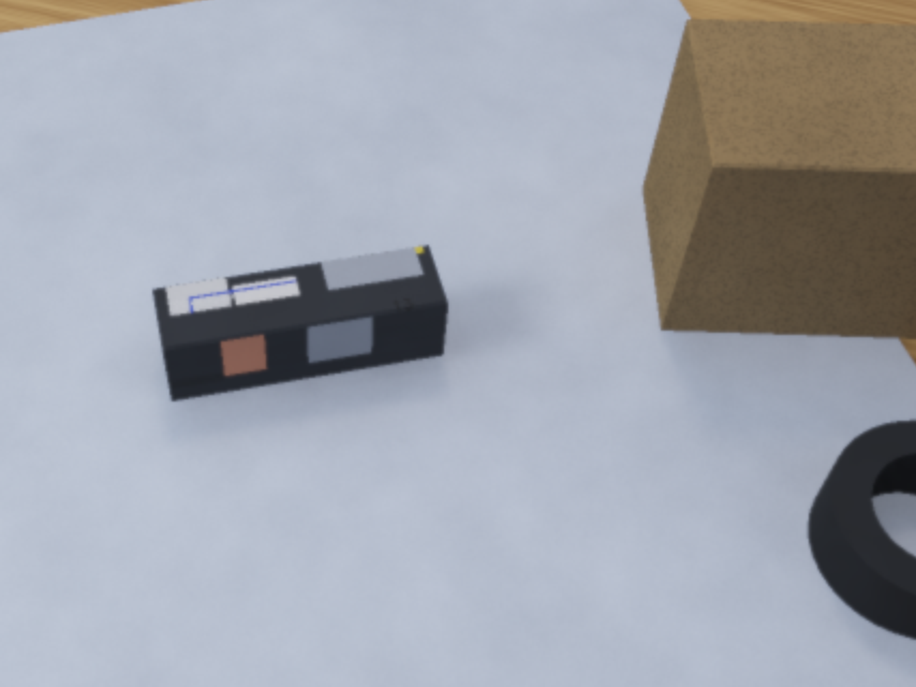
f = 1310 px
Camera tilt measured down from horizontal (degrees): 52
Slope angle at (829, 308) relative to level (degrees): 90
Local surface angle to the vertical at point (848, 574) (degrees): 0
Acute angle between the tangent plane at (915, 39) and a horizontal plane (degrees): 0
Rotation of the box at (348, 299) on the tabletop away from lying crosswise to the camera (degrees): 15
